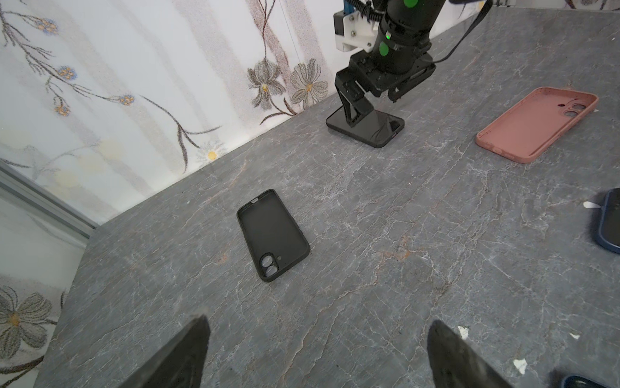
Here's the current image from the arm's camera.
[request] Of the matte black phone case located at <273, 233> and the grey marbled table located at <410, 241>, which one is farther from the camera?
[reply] I think the matte black phone case.
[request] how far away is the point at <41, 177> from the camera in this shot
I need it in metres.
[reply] The point at <41, 177> sits about 0.48 metres away.
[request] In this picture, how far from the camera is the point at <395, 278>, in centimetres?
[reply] The depth is 26 centimetres.
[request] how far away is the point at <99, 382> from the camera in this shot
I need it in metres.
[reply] The point at <99, 382> sits about 0.30 metres away.
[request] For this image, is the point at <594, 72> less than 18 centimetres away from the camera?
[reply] Nope.
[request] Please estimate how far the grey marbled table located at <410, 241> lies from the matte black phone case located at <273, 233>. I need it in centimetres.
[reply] It's about 19 centimetres.
